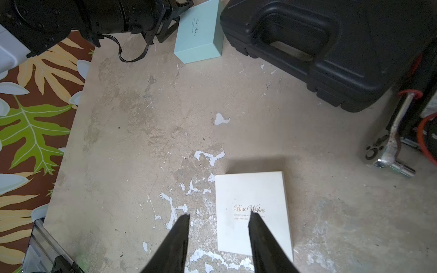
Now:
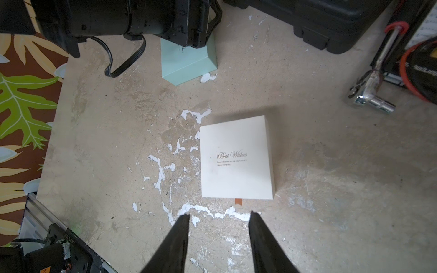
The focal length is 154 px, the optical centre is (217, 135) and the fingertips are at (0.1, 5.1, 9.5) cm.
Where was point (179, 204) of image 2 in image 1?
[191, 249]
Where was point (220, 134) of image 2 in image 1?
[237, 186]
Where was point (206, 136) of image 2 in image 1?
[222, 186]
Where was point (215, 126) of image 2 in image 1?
[231, 177]
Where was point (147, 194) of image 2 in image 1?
[158, 234]
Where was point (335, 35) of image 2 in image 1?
[351, 100]
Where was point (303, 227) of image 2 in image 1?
out of view
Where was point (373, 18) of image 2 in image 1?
[388, 88]
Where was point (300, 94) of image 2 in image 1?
[315, 146]
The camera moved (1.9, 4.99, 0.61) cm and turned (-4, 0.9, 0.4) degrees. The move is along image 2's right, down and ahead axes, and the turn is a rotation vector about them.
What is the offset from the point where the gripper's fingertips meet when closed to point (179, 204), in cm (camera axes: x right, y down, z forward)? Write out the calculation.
In image 1: (191, 249)
Lens distortion: small, but non-square pixels can throw off triangulation
Estimated depth ≈ 26.4 cm
Right of the camera ≈ -6.5 cm
Down from the camera ≈ 11.0 cm
Offset = (right, down, depth) − fingertips = (-6.5, 11.0, 26.4) − (0.1, 5.1, 9.5) = (-6.6, 5.9, 16.9) cm
Would closing now pinch that exact spot? no
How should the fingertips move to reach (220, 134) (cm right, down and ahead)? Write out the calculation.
In image 1: (237, 186)
Lens distortion: small, but non-square pixels can throw off triangulation
Estimated depth ≈ 20.6 cm
Right of the camera = (x − centre x) × depth ÷ focal length = (220 − 217) × 20.6 ÷ 154 = 0.4 cm
Down from the camera = (y − centre y) × depth ÷ focal length = (134 − 135) × 20.6 ÷ 154 = -0.1 cm
Offset = (right, down, depth) − fingertips = (0.4, -0.1, 20.6) − (0.1, 5.1, 9.5) = (0.3, -5.2, 11.1) cm
Would closing now pinch that exact spot? no
